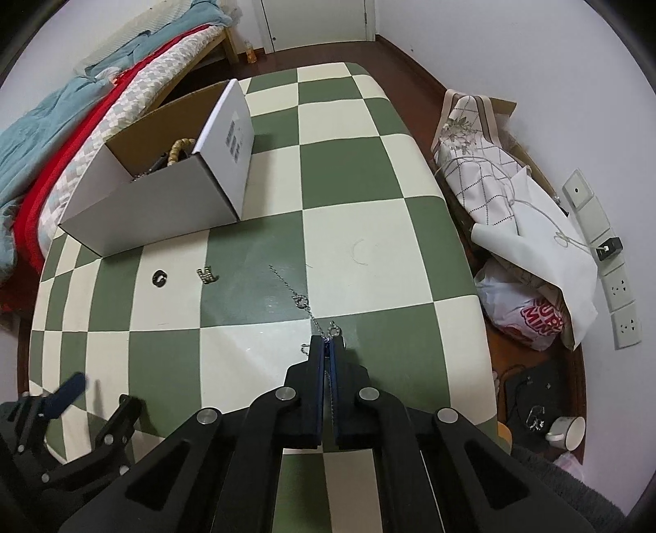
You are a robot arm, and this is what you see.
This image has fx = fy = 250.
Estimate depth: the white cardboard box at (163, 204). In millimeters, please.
148 millimeters

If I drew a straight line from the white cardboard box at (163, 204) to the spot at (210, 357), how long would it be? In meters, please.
0.111 meters

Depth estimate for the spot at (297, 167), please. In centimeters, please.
19.9 centimeters

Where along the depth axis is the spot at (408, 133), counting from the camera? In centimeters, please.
20.8 centimeters

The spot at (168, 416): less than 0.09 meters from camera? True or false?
False

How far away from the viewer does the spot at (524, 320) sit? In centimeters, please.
41.2 centimeters

